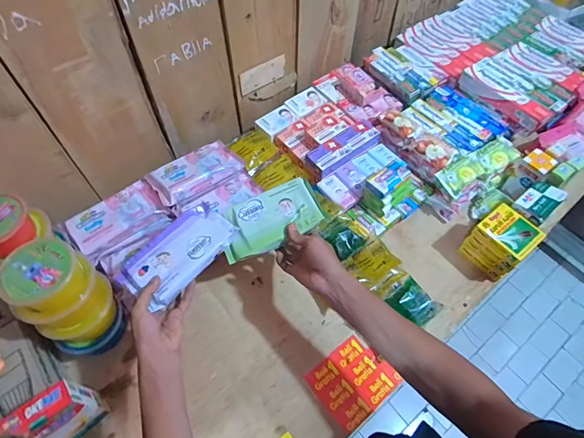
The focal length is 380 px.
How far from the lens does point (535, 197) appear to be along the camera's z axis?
0.751 m

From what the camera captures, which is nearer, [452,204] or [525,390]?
[452,204]

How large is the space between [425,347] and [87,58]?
0.700 m

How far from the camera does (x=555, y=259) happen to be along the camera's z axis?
166.7 centimetres

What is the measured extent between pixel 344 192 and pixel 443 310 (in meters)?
0.298

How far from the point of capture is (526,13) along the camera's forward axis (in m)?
1.149

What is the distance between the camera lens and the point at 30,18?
1.832ft

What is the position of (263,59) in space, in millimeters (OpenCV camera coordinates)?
(-65, -363, 864)

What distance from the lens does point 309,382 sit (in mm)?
661

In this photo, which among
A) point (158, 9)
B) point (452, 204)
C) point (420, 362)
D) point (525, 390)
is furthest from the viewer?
point (525, 390)

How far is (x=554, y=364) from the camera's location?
146.2 cm

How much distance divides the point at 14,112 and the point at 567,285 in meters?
1.985

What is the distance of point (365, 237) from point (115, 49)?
56.3 centimetres

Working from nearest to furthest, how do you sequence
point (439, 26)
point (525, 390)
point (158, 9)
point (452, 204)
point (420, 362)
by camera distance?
point (420, 362), point (158, 9), point (452, 204), point (439, 26), point (525, 390)

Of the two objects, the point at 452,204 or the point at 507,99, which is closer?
the point at 452,204

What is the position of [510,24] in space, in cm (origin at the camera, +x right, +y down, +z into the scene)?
(64.4, -57.2, 112.0)

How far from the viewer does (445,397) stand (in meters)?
0.470

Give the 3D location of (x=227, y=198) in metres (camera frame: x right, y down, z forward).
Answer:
(-0.132, -0.041, 0.773)

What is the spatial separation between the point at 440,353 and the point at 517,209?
0.398 metres

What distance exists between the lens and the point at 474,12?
1137 mm

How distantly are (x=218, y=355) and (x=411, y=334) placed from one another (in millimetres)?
347

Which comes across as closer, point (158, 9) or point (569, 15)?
point (158, 9)

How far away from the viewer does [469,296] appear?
2.448 ft
